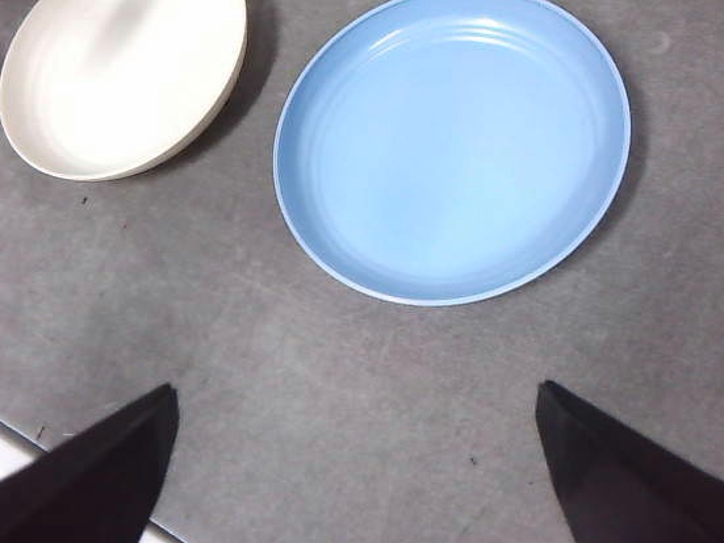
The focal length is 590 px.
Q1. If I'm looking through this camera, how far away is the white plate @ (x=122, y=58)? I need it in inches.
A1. ~17.4 inches.

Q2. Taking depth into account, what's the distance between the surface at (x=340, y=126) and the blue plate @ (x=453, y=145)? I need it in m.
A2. ~0.074 meters.

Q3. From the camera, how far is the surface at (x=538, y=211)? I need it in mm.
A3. ~330 millimeters.

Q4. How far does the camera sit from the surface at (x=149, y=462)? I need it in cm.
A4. ~10.8 centimeters.

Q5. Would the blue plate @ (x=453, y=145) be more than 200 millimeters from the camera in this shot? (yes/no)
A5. Yes.

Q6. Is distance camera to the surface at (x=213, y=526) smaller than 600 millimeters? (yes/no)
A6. Yes.

